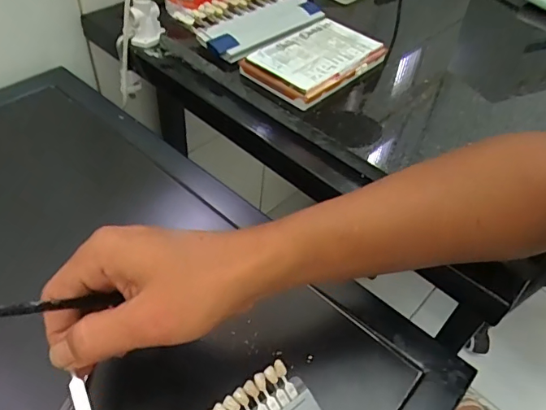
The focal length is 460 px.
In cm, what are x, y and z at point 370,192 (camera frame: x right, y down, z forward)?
(6.5, -0.8, 30.9)

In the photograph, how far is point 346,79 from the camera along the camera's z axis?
507mm

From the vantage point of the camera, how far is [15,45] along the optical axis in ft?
1.999

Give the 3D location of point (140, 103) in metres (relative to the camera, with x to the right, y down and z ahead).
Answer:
(-0.232, -0.178, 0.806)

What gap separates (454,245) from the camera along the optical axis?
1.057 feet

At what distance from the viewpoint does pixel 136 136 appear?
52.1cm

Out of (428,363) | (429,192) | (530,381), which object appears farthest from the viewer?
(530,381)

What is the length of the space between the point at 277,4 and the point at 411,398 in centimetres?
48.9

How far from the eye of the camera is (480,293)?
1.194 ft

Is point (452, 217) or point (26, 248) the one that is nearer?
point (452, 217)

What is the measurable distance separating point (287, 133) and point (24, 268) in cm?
34.9

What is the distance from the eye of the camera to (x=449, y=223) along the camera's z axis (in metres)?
0.310

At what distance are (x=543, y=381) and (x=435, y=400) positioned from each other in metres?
1.009

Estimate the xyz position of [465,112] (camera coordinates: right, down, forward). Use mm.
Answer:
(205, -98, 489)

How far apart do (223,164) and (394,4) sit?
0.534 metres

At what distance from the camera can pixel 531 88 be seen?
1.483 meters

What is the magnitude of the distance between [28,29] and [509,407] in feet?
4.062

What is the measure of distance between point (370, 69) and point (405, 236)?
11.55 inches

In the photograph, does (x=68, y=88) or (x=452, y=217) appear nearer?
(x=452, y=217)

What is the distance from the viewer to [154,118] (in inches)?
32.56

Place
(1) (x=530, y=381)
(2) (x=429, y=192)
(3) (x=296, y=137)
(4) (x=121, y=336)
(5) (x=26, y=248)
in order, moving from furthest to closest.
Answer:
1. (1) (x=530, y=381)
2. (5) (x=26, y=248)
3. (3) (x=296, y=137)
4. (2) (x=429, y=192)
5. (4) (x=121, y=336)

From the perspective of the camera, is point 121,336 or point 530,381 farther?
point 530,381

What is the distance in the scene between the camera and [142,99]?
2.625 ft
